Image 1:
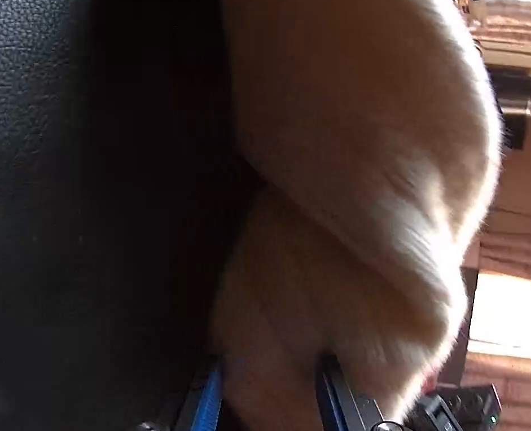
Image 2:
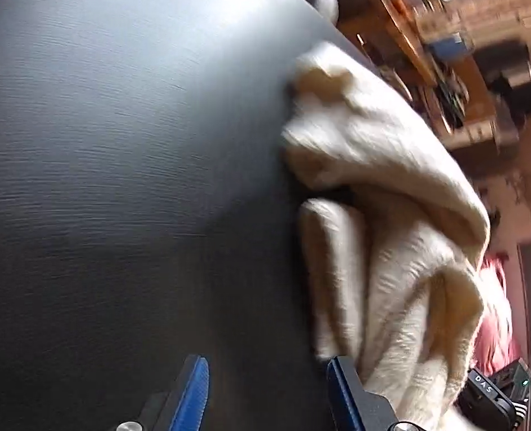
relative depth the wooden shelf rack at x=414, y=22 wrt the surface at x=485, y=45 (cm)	-53
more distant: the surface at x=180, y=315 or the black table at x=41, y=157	surface at x=180, y=315
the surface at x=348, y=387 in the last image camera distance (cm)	9
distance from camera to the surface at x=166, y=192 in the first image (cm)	13
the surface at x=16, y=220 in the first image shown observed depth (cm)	8
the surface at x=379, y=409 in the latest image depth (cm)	8
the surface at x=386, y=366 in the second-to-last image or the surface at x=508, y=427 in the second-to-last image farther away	surface at x=508, y=427 in the second-to-last image
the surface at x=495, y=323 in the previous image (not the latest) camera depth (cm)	226
